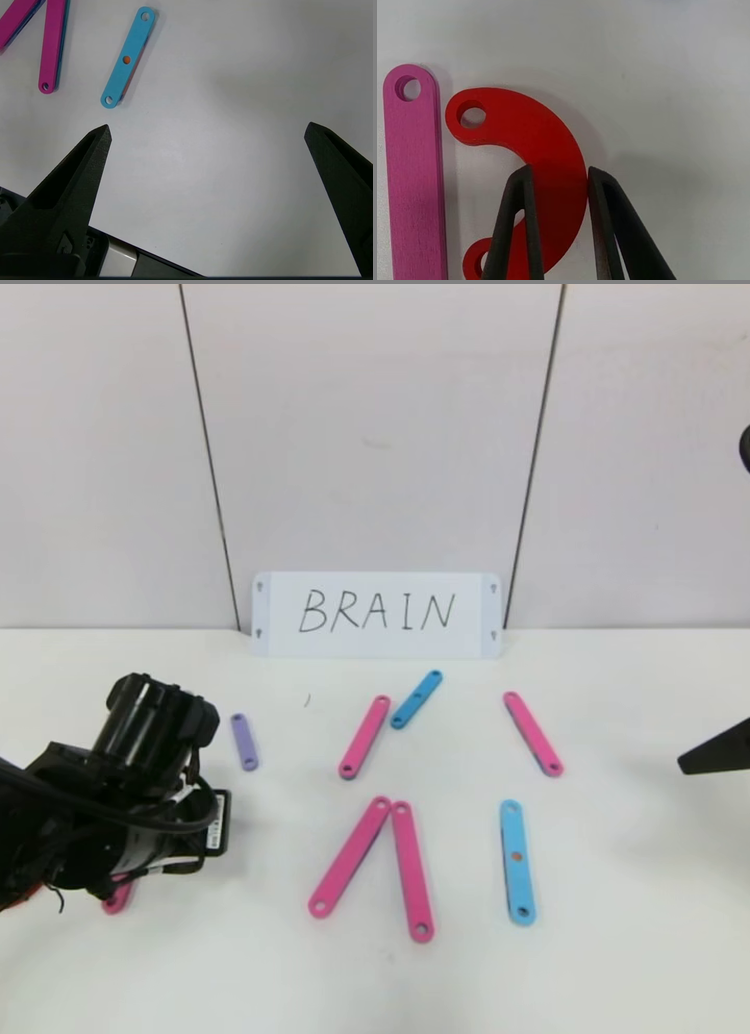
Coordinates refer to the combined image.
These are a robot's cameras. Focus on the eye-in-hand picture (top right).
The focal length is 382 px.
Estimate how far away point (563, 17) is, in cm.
14.0
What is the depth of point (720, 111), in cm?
14.0
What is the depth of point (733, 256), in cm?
14.1
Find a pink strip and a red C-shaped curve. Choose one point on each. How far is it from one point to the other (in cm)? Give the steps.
Pink strip: at (415, 223), depth ≈ 13.7 cm
Red C-shaped curve: at (539, 131), depth ≈ 12.4 cm
Gap in the image plane ≈ 5.4 cm
Depth gap = 13.7 − 12.4 = 1.3 cm
Total distance = √(gap in the image plane² + depth gap²) = √(5.4² + 1.3²) = 5.6 cm
